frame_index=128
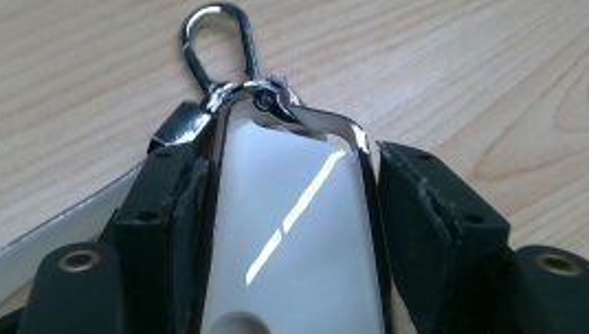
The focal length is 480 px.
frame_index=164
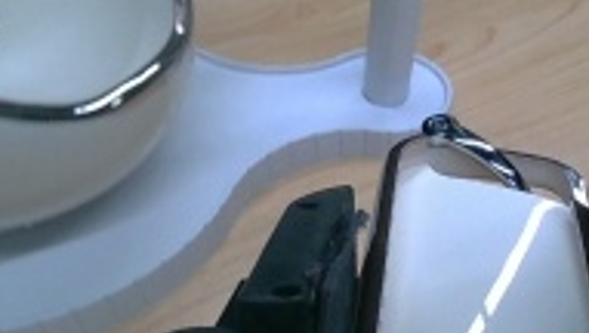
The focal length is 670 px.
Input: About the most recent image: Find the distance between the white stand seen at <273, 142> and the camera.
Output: 0.271 m.
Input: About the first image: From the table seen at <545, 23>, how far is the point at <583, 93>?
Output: Looks like 0.029 m.
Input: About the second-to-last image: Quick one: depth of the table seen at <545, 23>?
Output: I'd say 0.162 m.
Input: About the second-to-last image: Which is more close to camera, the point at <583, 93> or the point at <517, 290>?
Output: Closer: the point at <517, 290>
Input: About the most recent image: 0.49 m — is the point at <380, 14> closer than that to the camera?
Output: Yes.
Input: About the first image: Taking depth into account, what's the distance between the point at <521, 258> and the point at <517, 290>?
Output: They're about 0.005 m apart.
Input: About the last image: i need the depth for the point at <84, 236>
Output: Maybe 0.241 m.
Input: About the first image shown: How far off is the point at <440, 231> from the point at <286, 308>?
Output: I get 0.027 m.
